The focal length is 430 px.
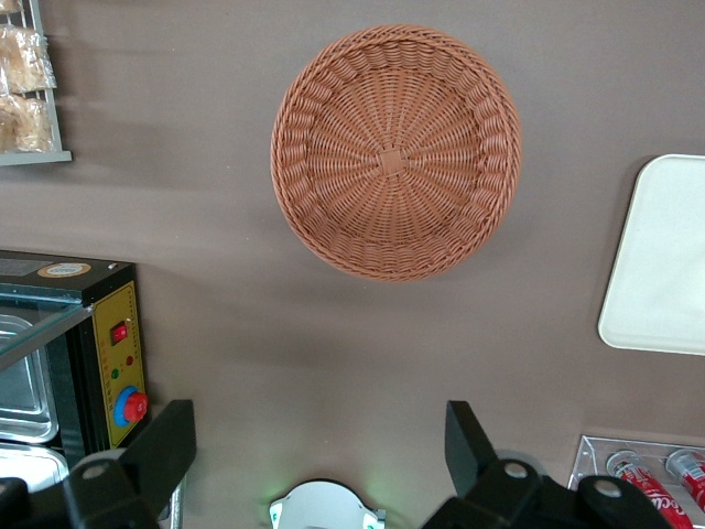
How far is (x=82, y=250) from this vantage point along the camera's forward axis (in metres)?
0.625

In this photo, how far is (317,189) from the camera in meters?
0.557

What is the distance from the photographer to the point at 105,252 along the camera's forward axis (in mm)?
624

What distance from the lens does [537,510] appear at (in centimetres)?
9.7

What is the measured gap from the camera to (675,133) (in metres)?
0.519

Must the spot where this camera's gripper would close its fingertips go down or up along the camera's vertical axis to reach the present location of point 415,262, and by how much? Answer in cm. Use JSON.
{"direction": "up", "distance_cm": 6.2}

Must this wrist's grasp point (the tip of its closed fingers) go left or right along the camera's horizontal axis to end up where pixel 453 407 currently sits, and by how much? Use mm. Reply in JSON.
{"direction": "right", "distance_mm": 44}

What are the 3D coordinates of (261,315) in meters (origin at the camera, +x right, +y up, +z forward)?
(-0.140, -0.068, 0.637)

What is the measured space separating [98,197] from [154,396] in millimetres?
326

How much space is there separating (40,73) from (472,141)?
536 millimetres

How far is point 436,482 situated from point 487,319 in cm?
30.3

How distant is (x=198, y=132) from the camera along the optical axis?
22.10 inches

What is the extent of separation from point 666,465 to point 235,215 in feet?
2.467

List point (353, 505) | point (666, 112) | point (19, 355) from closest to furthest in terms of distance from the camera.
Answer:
point (19, 355)
point (666, 112)
point (353, 505)

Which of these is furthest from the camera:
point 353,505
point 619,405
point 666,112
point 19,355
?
point 353,505

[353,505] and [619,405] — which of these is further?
[353,505]

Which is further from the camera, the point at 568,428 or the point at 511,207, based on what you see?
the point at 568,428

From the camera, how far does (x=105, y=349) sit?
0.566 metres

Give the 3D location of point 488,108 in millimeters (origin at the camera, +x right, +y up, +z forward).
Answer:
(152, 185, 487)

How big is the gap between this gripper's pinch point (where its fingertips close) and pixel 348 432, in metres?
0.568

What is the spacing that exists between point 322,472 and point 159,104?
0.617m

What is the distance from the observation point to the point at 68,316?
497mm

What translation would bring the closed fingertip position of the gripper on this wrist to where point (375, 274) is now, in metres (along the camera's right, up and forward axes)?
(0.037, 0.047, 0.381)

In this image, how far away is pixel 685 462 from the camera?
0.641 m

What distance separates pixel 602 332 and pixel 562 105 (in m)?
0.315

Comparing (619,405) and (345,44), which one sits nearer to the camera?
(345,44)

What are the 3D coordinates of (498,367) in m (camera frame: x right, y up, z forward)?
(0.213, -0.145, 0.634)
